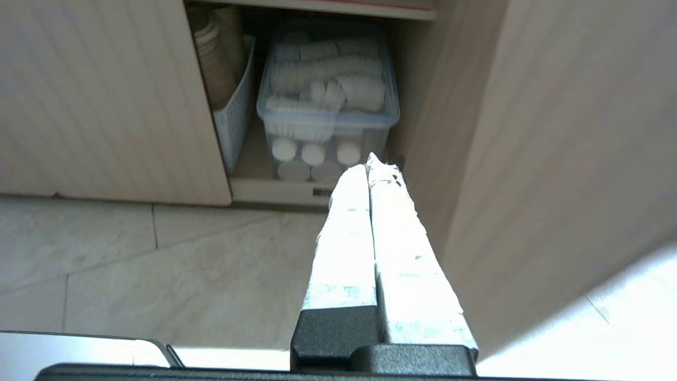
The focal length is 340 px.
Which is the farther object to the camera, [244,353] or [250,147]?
[250,147]

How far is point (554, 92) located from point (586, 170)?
8.4 cm

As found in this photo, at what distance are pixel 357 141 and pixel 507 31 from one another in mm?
423

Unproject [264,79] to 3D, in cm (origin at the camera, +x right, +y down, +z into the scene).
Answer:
(-17.3, -25.4, 76.5)

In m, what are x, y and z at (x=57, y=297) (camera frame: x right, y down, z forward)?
(-0.609, 0.224, 0.724)

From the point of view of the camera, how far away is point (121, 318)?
707mm

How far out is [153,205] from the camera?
0.896 metres

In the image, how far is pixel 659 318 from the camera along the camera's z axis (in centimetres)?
80.6

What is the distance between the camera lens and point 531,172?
351 mm

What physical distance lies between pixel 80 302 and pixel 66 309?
2.6 cm

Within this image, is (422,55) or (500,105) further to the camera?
(422,55)

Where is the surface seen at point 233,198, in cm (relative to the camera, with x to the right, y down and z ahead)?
(-27.3, 1.5, 86.5)

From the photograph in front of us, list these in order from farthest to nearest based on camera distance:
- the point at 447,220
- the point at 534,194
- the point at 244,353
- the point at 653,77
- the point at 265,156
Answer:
the point at 265,156 > the point at 244,353 > the point at 447,220 > the point at 534,194 > the point at 653,77

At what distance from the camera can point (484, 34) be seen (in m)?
0.430

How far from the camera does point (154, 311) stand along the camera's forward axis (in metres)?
0.723

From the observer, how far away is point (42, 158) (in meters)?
0.728

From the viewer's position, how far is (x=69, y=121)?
65.1 cm

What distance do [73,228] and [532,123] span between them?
39.28 inches

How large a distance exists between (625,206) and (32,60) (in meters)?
0.811

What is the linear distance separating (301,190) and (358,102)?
256 millimetres

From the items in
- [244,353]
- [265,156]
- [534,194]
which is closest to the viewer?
[534,194]

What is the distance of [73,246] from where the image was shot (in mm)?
802
